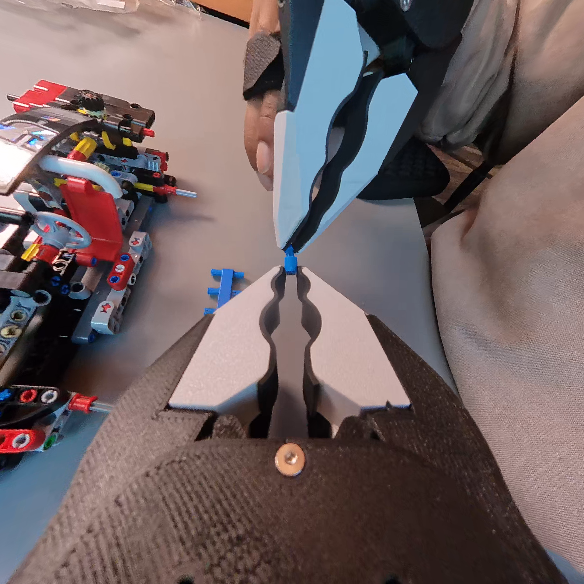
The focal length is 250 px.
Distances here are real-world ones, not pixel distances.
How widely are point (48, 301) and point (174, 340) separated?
0.062m

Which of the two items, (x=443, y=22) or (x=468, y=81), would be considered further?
(x=468, y=81)

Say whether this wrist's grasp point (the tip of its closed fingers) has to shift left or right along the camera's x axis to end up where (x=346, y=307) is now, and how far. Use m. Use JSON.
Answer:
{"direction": "right", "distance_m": 0.022}

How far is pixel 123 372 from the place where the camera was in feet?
0.455

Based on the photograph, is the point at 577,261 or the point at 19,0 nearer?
the point at 577,261

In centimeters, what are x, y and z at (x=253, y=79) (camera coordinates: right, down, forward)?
(-1.8, -10.2, 11.7)

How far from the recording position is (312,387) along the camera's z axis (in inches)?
2.81

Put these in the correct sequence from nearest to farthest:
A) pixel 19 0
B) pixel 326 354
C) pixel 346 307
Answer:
pixel 326 354, pixel 346 307, pixel 19 0

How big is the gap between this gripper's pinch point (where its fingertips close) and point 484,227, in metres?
0.178

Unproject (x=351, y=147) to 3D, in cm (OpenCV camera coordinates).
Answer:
(3.1, -7.6, 12.8)

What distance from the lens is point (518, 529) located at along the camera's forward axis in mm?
45

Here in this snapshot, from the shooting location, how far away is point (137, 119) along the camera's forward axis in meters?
0.179

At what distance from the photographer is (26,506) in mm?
105

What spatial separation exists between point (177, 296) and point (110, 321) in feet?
0.133

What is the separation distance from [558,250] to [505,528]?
18.8cm

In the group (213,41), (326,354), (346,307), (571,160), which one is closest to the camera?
(326,354)

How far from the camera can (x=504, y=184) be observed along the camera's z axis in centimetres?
20.7

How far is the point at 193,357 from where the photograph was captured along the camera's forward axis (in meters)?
0.077

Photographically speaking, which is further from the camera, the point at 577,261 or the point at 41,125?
the point at 577,261

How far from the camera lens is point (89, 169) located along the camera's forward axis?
0.408 feet

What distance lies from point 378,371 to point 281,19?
0.133 meters

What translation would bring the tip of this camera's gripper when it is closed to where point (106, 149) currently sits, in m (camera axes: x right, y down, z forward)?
(-0.140, -0.093, 0.032)

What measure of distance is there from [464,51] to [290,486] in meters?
0.324

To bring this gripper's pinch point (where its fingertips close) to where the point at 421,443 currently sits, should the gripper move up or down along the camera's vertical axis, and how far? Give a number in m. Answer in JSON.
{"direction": "down", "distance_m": 0.049}

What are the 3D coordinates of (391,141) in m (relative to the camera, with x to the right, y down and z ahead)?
(0.053, -0.081, 0.131)

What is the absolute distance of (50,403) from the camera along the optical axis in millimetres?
102

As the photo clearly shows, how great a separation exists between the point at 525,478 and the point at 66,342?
264 mm
